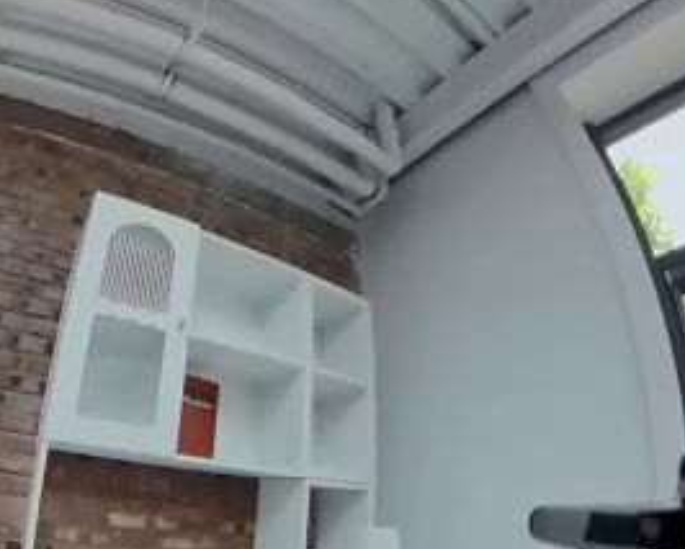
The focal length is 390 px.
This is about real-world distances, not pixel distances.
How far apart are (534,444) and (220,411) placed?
40.65 inches

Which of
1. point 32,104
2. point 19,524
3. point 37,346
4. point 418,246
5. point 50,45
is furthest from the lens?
point 418,246

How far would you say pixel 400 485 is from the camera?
1475 mm

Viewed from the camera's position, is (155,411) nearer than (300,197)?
Yes

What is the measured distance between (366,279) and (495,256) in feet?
2.209

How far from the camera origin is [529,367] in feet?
4.505

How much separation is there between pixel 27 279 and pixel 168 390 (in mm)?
639

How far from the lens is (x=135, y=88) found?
1.378 meters

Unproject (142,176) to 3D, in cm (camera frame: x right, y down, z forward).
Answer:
(-75.2, -43.1, 145.2)

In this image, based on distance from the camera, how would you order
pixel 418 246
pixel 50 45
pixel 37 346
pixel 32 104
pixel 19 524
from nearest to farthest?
pixel 19 524 → pixel 37 346 → pixel 50 45 → pixel 32 104 → pixel 418 246

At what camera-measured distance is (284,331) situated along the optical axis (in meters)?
1.313

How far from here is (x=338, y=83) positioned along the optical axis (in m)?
1.968

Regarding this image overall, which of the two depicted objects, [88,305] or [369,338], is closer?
[88,305]

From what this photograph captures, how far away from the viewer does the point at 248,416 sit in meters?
1.208

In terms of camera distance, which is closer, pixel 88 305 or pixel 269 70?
pixel 88 305

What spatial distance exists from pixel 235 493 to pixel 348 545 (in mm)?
417

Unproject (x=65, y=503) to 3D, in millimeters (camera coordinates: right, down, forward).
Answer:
(-710, 600, 727)

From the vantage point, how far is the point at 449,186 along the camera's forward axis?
6.434 feet

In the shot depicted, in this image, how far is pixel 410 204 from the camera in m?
2.098

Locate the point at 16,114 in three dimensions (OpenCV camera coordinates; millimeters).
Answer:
(-1159, -727, 1182)

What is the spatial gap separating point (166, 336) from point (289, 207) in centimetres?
125.0

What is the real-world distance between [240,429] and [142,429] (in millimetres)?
498

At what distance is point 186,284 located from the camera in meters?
0.968
